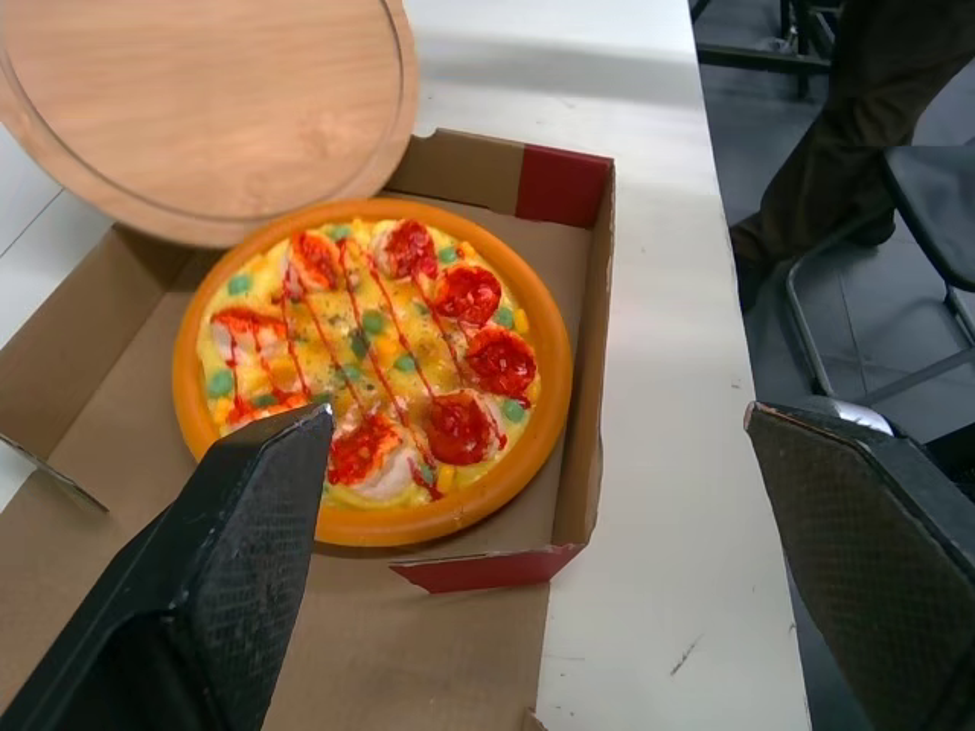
Q: From the camera's view, which side of the lid should I push, left or right, to slide it away from the pizza?
A: right
Q: Reading the image from right to left, which do you come to first, the lid or the pizza?
A: the pizza
Q: If this picture were rotated 90 degrees counterclockwise, which of the pizza or the lid would be further left?
A: the lid
Q: Does a band rising from the image's bottom edge touch the pizza before it touches the lid?
A: yes
